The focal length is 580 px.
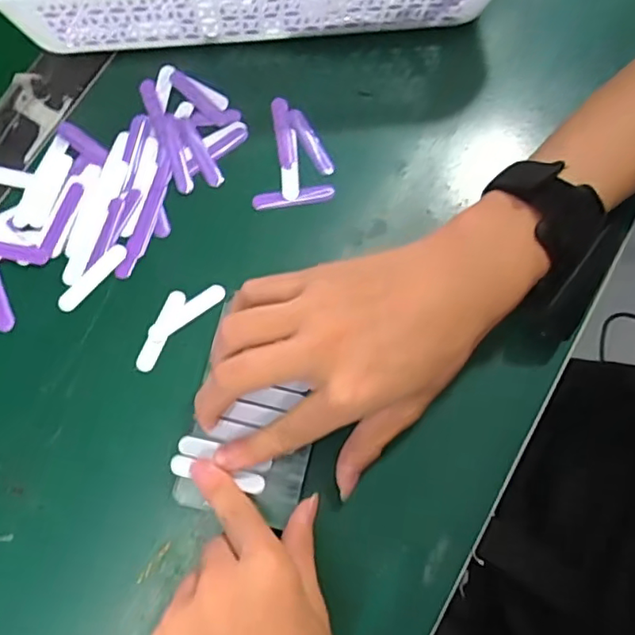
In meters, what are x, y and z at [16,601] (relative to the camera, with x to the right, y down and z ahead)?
(-0.162, 0.153, 0.304)

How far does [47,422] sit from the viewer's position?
12.88 inches

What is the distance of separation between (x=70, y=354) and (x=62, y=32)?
0.20 meters

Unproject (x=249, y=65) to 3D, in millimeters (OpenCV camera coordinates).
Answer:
(-46, -170, 398)

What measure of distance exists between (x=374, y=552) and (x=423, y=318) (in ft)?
0.43

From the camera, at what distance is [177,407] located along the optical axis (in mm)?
335

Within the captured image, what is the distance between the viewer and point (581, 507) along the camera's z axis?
440 mm

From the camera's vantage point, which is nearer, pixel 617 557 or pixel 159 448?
pixel 159 448

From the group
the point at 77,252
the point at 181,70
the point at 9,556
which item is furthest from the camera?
the point at 181,70

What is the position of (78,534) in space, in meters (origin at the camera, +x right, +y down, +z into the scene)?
(-0.132, 0.120, 0.314)

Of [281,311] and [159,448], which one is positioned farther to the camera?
[159,448]

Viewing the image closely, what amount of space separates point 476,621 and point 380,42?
0.42m

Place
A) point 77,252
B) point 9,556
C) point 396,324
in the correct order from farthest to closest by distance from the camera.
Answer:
point 77,252 → point 9,556 → point 396,324

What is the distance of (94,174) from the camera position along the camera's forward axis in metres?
0.36

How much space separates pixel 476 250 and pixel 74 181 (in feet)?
0.81

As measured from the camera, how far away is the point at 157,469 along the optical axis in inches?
12.80

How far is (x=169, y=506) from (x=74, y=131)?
0.24 metres

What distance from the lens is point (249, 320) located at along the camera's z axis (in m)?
0.28

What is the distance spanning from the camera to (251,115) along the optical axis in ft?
1.27

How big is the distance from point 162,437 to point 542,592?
0.999ft

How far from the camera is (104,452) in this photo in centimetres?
32.6

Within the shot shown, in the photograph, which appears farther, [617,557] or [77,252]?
[617,557]

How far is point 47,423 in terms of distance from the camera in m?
0.33
